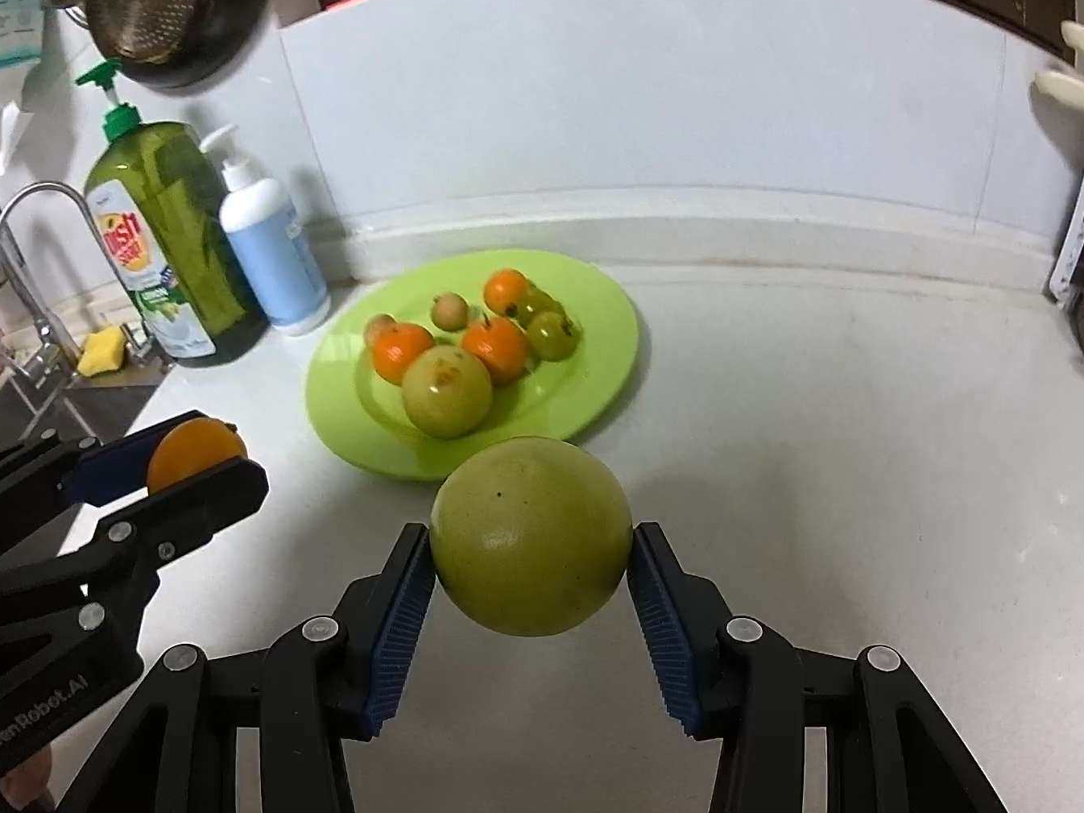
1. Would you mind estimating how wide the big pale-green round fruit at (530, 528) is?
About 1.8 inches, judging by the image.
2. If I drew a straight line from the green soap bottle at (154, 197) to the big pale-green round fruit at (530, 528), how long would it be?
Around 14.9 inches.
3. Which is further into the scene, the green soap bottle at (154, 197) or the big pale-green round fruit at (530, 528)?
The green soap bottle is the farther one.
